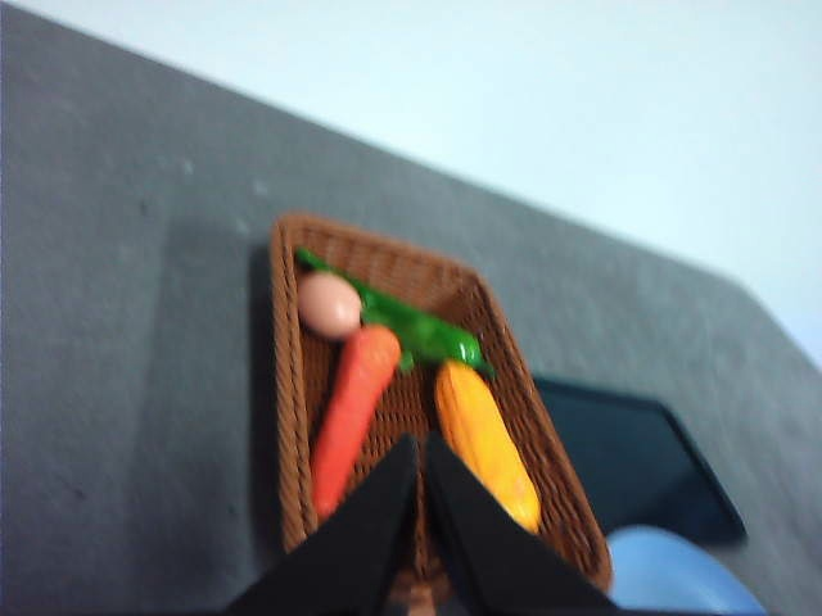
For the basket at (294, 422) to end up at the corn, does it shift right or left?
Right.
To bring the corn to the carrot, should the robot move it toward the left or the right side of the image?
Left.
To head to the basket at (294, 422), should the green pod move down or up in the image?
Down.
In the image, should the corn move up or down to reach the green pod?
Up.
